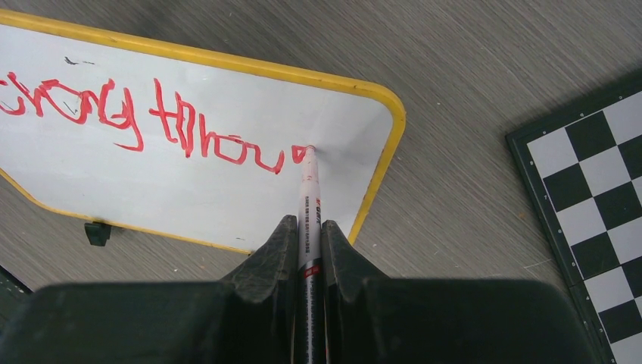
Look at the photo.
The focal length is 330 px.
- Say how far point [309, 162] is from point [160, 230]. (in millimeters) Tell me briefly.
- 209 mm or so.
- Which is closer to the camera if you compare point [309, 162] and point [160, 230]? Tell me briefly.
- Point [309, 162], I think.
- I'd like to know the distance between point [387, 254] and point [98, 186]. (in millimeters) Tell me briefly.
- Around 268 mm.
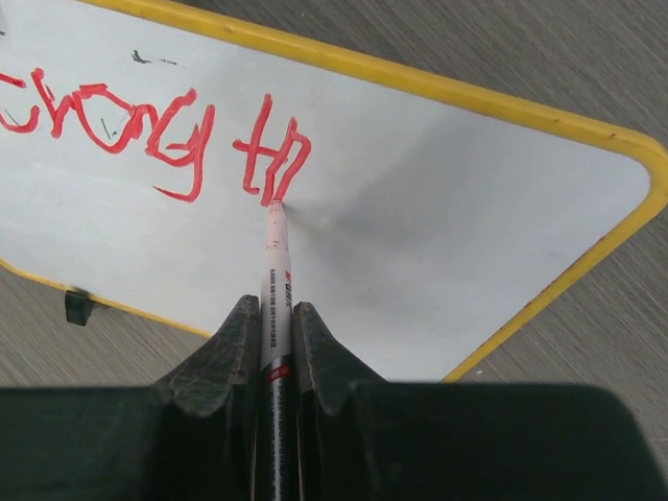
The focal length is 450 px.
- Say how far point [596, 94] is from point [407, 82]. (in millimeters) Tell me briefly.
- 231 mm or so.
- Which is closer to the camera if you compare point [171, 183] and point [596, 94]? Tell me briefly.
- Point [171, 183], I think.
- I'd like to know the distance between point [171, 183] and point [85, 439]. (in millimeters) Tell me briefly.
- Around 166 mm.
